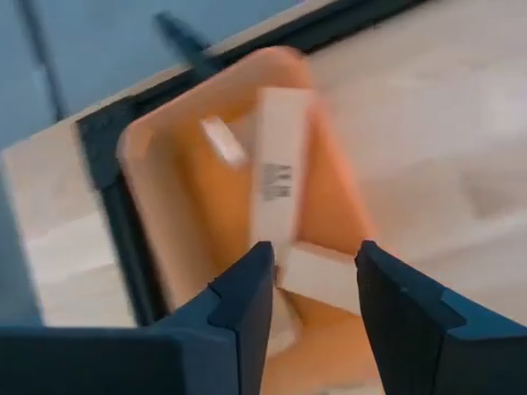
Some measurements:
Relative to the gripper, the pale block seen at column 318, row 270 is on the right.
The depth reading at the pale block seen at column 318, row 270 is 21.3 cm.
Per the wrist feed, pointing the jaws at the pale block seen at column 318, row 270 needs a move down.
